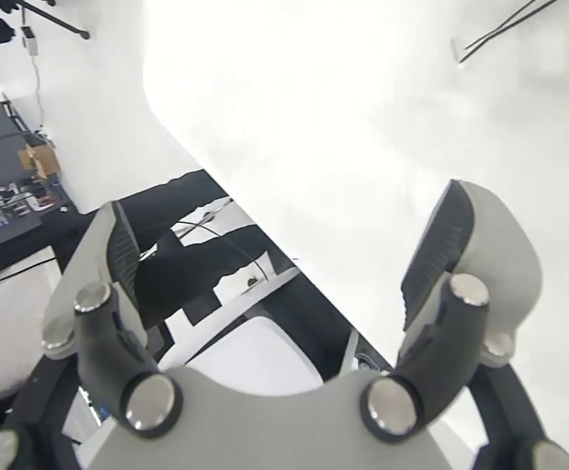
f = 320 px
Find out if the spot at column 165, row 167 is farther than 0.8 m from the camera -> yes
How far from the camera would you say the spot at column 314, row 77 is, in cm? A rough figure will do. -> roughly 25 cm
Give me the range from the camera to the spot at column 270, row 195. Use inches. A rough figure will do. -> roughly 15 in
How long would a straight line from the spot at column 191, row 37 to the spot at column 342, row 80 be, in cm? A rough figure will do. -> roughly 20 cm
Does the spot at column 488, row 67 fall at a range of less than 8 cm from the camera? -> no
